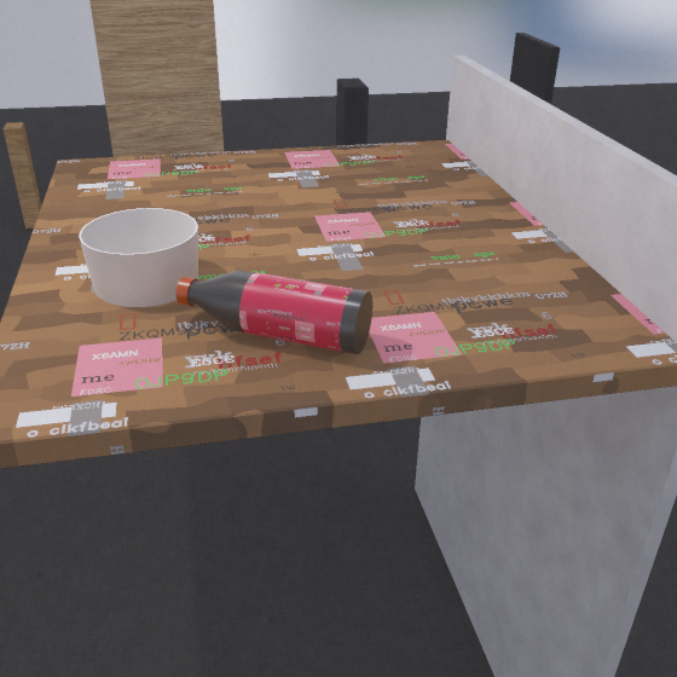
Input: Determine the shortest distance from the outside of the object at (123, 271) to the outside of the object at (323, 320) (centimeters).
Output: 2.9
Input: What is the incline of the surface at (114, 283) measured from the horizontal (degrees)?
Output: 85
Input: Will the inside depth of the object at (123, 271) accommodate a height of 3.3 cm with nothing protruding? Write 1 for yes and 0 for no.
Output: 1
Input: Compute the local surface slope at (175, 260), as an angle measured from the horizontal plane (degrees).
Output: 86
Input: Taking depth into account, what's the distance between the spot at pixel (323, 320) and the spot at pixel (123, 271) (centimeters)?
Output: 23.8
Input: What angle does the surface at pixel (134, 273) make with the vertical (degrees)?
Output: 4
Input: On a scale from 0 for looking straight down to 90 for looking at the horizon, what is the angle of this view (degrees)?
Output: 58
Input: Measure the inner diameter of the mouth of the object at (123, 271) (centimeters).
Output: 12.8
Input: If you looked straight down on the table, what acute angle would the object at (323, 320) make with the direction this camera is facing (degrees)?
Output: 72
